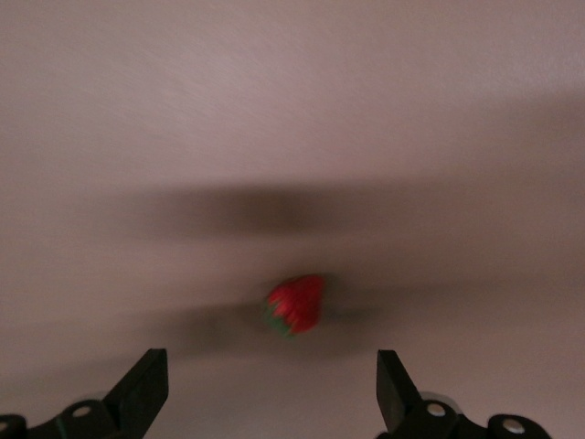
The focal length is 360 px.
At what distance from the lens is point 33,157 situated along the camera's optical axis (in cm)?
18.2

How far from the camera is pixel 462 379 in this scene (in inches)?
9.60

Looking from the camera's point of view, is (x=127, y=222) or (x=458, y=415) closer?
(x=458, y=415)

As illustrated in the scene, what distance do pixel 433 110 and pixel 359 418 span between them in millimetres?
204

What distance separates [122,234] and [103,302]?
42 millimetres

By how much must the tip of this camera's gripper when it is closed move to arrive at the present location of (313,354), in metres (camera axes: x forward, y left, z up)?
(0.060, -0.022, -0.021)

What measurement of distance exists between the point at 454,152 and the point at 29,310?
26.0cm

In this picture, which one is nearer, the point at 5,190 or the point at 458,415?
the point at 458,415

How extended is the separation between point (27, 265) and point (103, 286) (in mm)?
41

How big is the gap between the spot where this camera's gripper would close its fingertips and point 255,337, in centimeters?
5.5

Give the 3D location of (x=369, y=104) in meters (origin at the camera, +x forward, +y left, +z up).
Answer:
(0.198, -0.042, 0.066)

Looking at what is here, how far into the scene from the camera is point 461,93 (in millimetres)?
203

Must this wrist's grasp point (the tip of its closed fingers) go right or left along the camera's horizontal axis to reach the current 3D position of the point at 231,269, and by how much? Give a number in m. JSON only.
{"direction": "left", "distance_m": 0.027}

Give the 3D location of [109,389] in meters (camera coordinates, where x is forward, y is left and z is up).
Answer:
(0.211, 0.112, -0.099)

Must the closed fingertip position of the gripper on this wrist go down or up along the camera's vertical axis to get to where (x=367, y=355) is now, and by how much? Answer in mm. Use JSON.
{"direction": "down", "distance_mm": 23}

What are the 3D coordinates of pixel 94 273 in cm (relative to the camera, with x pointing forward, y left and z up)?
(19.7, 11.2, -2.8)

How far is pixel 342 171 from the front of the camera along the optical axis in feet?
0.67

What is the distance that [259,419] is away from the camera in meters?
0.23

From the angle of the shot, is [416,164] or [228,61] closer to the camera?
[228,61]

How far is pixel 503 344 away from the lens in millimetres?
242

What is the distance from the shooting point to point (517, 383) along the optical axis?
9.89 inches

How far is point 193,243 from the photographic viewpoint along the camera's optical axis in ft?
0.66

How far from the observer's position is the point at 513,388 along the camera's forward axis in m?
0.25

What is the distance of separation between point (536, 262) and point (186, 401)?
0.24 meters

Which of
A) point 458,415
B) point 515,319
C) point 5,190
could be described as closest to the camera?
point 458,415

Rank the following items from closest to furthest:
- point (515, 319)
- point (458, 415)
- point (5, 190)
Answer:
1. point (458, 415)
2. point (5, 190)
3. point (515, 319)

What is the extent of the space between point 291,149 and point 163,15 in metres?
0.09
